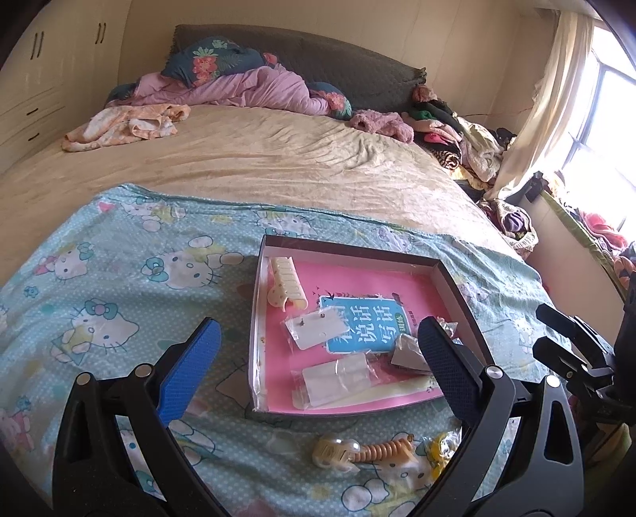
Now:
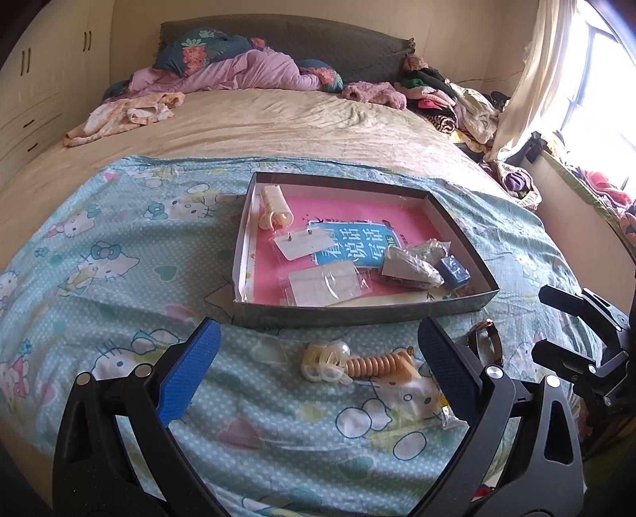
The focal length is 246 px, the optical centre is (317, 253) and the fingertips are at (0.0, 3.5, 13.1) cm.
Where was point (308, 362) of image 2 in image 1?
[320, 454]
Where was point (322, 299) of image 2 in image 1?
[334, 393]
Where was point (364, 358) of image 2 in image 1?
[369, 445]
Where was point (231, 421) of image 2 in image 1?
[250, 502]
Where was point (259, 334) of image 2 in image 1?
[273, 429]
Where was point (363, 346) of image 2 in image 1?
[369, 433]
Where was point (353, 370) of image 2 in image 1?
[359, 457]
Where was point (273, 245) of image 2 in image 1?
[284, 329]
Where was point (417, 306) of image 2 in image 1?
[423, 402]
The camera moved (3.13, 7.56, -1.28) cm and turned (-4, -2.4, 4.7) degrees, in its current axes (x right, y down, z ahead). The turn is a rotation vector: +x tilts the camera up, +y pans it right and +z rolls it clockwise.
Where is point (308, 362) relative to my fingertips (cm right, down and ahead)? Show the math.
Same point in image 1: (320, 454)
Lens distortion: too large to triangulate
Depth ≈ 18.4 cm
Right of the camera ≈ -0.8 cm
Down from the camera ≈ 8.7 cm
From the fingertips = (right, down, depth) - fingertips = (-0.8, 8.7, 18.4) - (0.0, 3.5, 13.1) = (-0.8, 5.2, 5.3) cm
Between the fingers? no
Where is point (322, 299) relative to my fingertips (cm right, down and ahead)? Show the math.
Same point in image 1: (334, 393)
Lens distortion: too large to triangulate
Depth ≈ 23.0 cm
Right of the camera = (x - centre x) * depth / focal length = (322 - 317) * 23.0 / 246 = 0.5 cm
Down from the camera = (y - centre y) * depth / focal length = (299 - 253) * 23.0 / 246 = 4.3 cm
From the fingertips = (right, down, depth) - fingertips = (0.5, 4.3, 23.0) - (0.0, 3.5, 13.1) = (0.5, 0.8, 9.9) cm
Between the fingers? no
